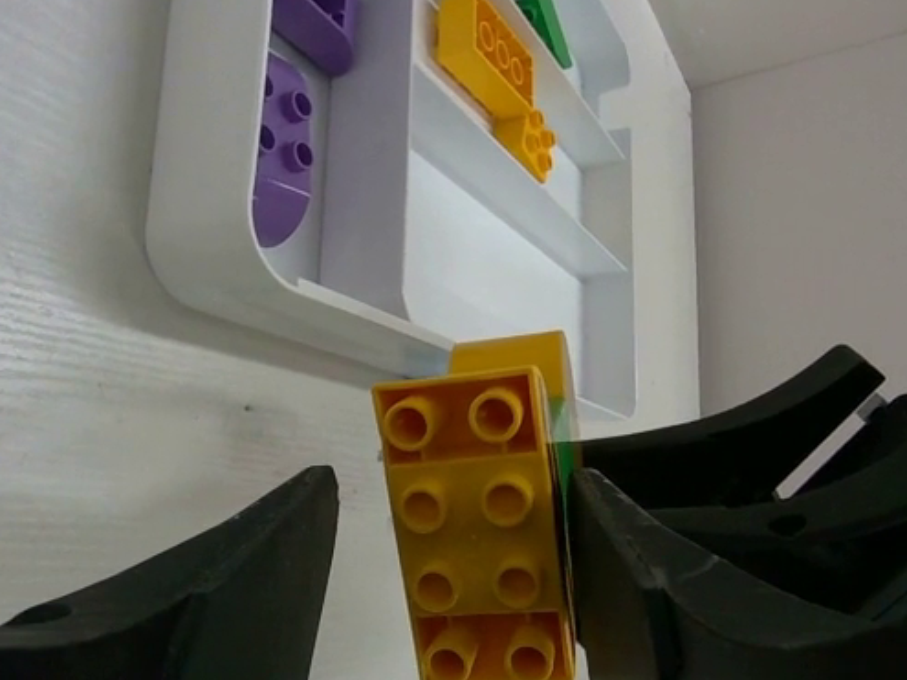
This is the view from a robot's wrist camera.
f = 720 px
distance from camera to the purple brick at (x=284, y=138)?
21.9 cm

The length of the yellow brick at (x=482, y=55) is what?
6.6 cm

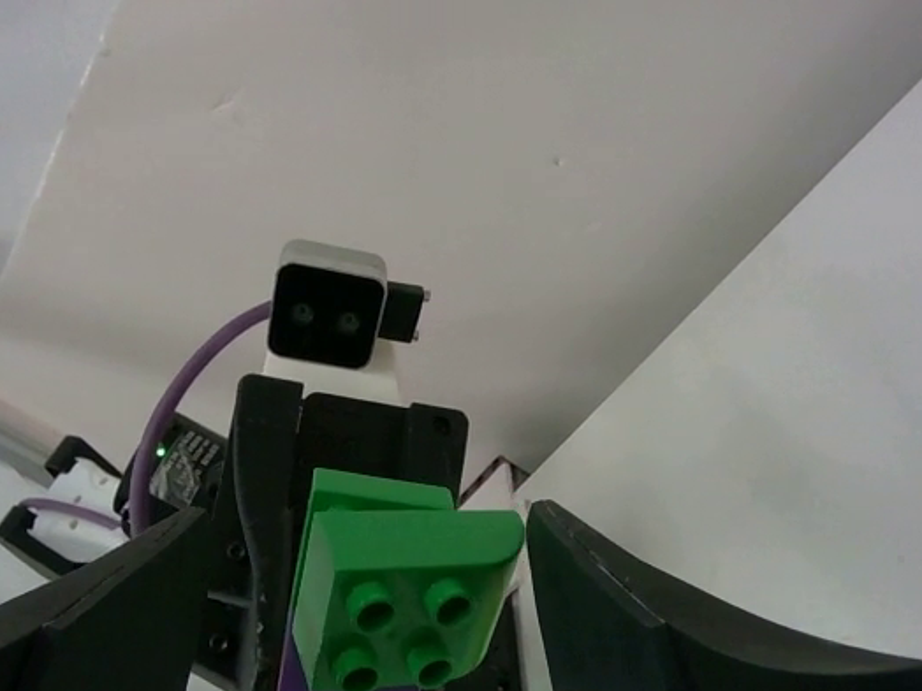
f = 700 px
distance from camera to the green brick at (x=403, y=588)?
12.2 cm

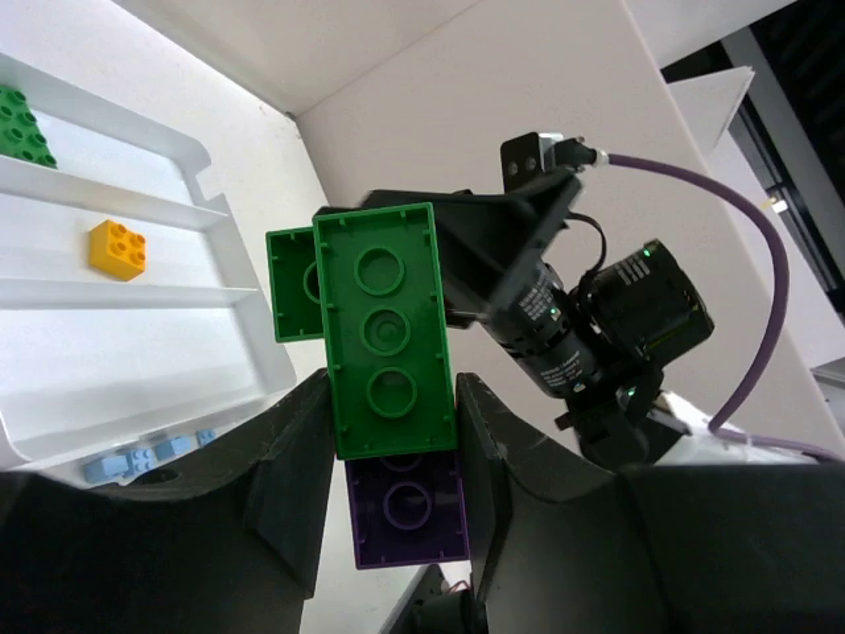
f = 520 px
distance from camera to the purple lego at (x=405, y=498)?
14.3 cm

